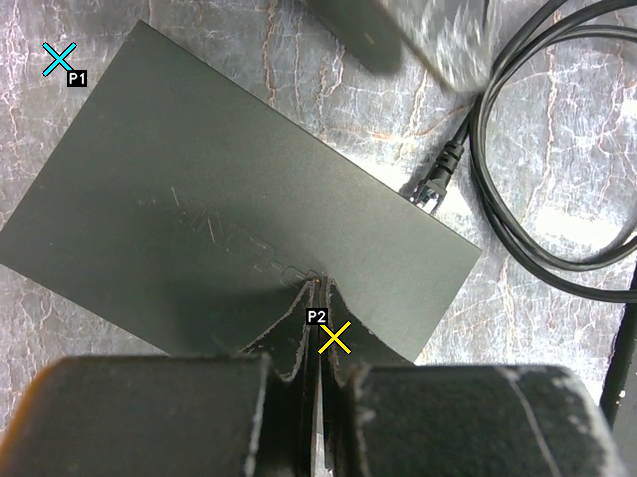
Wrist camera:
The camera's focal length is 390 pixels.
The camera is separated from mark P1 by 15.6 centimeters.
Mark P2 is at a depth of 9.1 centimeters.
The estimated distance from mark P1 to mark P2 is 16.0 centimeters.
